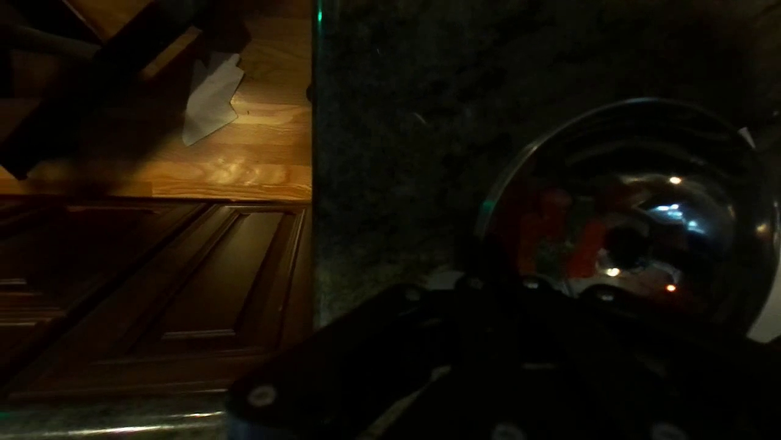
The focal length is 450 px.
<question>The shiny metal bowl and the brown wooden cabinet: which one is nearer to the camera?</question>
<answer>the shiny metal bowl</answer>
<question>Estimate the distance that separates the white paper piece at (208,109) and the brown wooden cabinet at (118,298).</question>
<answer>71.2 cm</answer>
